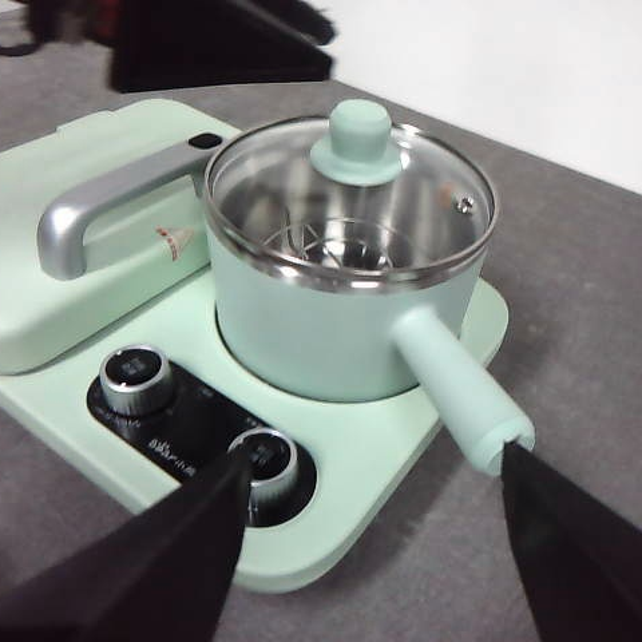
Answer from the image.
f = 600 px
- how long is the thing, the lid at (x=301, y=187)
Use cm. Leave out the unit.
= 16
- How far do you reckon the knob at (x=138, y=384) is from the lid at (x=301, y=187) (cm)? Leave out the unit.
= 14
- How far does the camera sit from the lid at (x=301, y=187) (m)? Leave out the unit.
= 0.36
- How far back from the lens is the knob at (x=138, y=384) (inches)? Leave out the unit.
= 12
